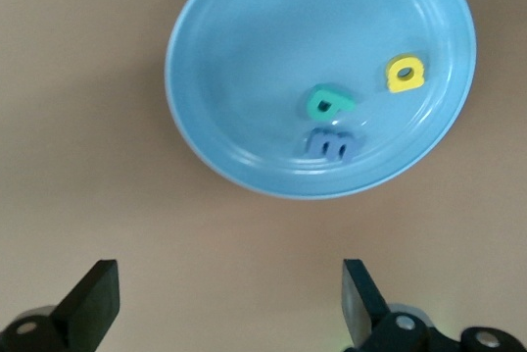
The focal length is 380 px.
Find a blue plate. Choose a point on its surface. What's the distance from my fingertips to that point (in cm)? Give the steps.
Where the fingertips would meet: pixel (231, 267), depth ≈ 16.4 cm
Blue plate: pixel (312, 9), depth ≈ 24.1 cm
Forward = object depth − fingertip depth = 24.1 − 16.4 = 7.7 cm
Right of the fingertips ≈ 4.7 cm
Down from the fingertips ≈ -13.5 cm
Total distance = √(forward² + right² + down²) = √(7.7² + 4.7² + (-13.5)²) = 16.2 cm
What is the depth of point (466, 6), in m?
0.22
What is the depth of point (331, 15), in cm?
24.3
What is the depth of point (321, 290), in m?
0.42
